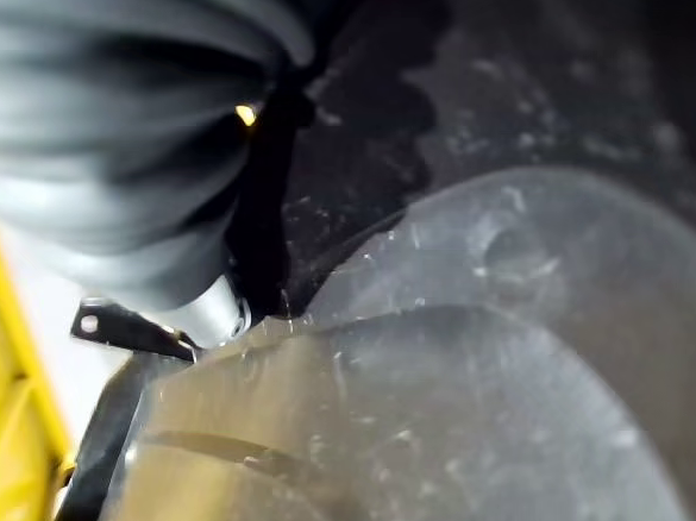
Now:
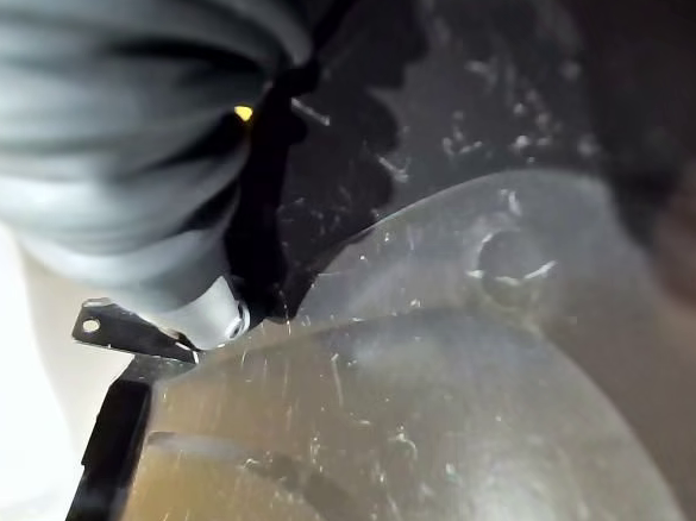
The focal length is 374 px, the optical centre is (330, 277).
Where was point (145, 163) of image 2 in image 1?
on the gripper
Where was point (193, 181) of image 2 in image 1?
on the gripper
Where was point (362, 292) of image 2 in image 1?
moved
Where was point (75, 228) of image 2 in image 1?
on the gripper
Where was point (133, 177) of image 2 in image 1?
on the gripper
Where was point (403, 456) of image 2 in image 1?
moved
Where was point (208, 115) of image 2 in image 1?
on the gripper
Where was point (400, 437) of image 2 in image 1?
moved
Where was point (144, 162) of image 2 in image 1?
on the gripper
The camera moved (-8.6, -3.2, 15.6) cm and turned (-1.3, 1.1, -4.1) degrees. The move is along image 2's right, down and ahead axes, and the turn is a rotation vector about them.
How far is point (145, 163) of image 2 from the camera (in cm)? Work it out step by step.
Match in image 1: it moves with the camera, so can't triangulate
Depth: about 6.3 cm
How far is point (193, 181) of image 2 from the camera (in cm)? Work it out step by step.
Match in image 1: it moves with the camera, so can't triangulate
Depth: about 6.7 cm
